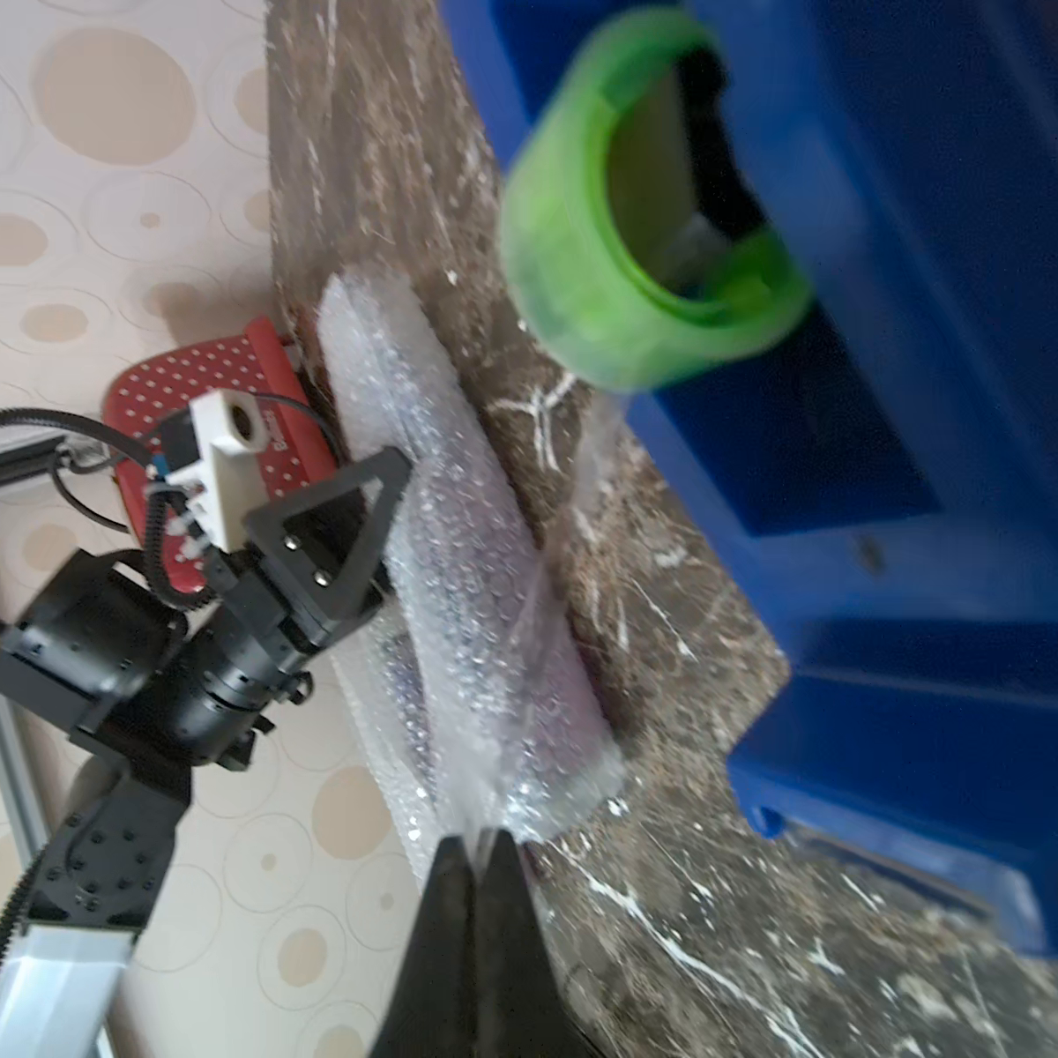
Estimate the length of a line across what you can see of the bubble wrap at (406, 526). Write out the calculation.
True span ≈ 24.9 cm
Endpoints: (322, 303), (524, 839)
Span in pixels = √((524 - 322)² + (839 - 303)²) = 573 px
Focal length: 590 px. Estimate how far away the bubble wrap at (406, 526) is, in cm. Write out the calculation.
Distance from the camera = focal length × true span / span in pixels = 590 × 24.9 / 573 = 25.6 cm
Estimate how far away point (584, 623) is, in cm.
26.3
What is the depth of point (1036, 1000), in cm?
13.6
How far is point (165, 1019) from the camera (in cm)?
67.0
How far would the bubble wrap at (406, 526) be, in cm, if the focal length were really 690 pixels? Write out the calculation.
Distance from the camera = focal length × true span / span in pixels = 690 × 24.9 / 573 = 30.0 cm
